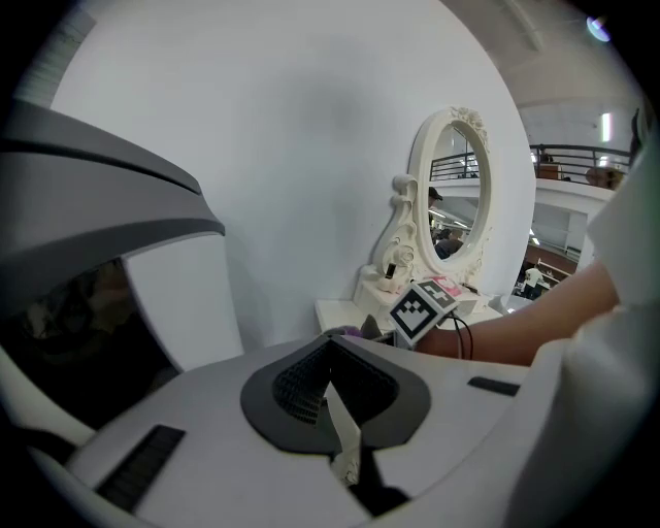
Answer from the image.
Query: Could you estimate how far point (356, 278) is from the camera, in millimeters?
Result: Roughly 489 millimeters.
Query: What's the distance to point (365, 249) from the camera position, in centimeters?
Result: Roughly 46.5 centimeters.
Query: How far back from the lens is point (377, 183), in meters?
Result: Roughly 0.408 meters.
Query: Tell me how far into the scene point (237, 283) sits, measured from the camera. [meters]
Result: Roughly 0.398 meters.
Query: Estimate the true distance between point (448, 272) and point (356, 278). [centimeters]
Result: Roughly 39.4 centimeters.
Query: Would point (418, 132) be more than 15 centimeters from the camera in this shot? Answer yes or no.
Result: Yes.
